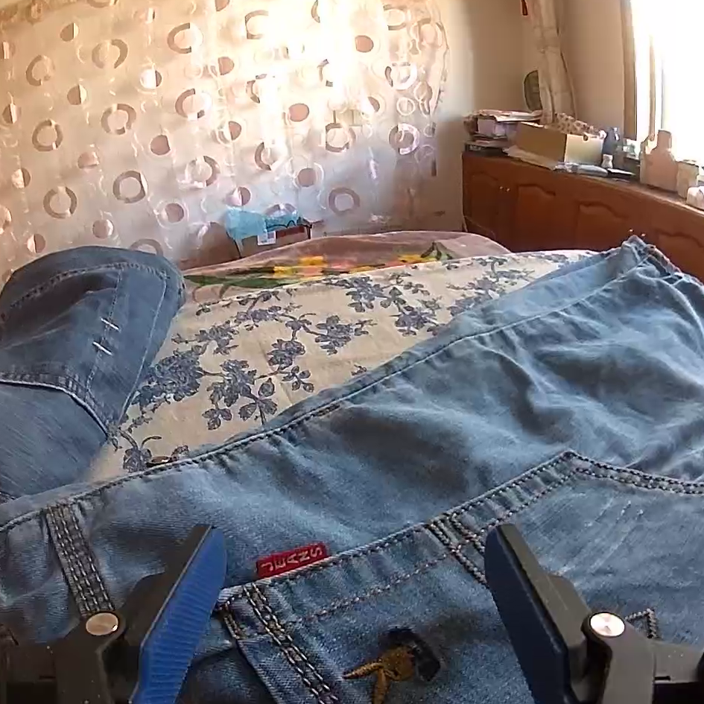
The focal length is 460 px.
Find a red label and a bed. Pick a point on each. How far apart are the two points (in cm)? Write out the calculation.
Red label: pixel (292, 560), depth ≈ 13.6 cm
Bed: pixel (292, 322), depth ≈ 32.4 cm
Difference across the image ≈ 11.6 cm
Depth difference = 32.4 - 13.6 = 18.8 cm
Distance = √(difference across the image² + depth difference²) = √(11.6² + 18.8²) = 22.1 cm
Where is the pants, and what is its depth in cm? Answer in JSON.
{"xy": [515, 441], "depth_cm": 17.9}
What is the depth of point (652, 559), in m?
0.126
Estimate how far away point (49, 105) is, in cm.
118.9
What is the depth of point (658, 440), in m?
0.171
